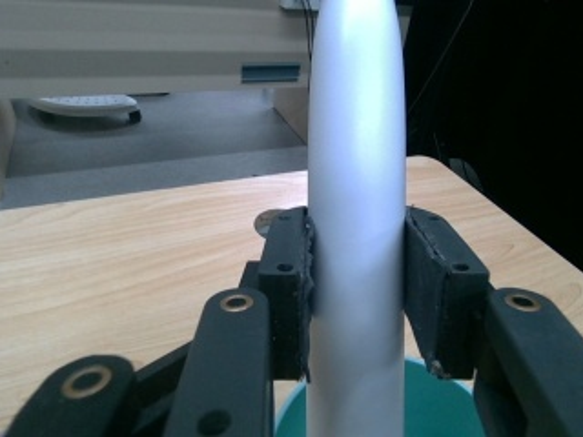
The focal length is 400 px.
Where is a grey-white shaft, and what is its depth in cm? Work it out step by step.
Location: (354, 392)
Endpoints: (311, 218), (402, 218)
Span in pixels = 402 - 311 = 91 px
Physical span: about 2.2 cm
Distance from the camera = focal length * physical span / span in pixels = 400 * 2.2 / 91 = 9.7 cm
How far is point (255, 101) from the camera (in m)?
2.155
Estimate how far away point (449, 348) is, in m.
0.078
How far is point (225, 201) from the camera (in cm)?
39.1
